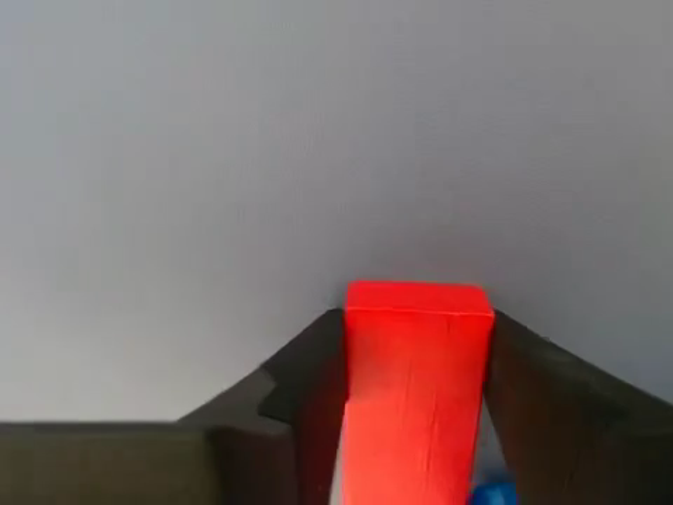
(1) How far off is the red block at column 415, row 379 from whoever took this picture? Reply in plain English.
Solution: From the viewpoint of this photo, the red block at column 415, row 379 is 94 millimeters away.
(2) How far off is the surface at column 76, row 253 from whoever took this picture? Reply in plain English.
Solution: From the viewpoint of this photo, the surface at column 76, row 253 is 112 millimeters away.
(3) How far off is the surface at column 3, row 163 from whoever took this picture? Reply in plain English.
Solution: From the viewpoint of this photo, the surface at column 3, row 163 is 108 millimeters away.
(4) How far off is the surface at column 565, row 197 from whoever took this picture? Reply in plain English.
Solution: From the viewpoint of this photo, the surface at column 565, row 197 is 92 millimeters away.
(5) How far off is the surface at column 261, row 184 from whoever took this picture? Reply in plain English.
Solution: From the viewpoint of this photo, the surface at column 261, row 184 is 101 millimeters away.
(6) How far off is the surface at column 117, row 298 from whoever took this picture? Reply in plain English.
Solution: From the viewpoint of this photo, the surface at column 117, row 298 is 115 millimeters away.
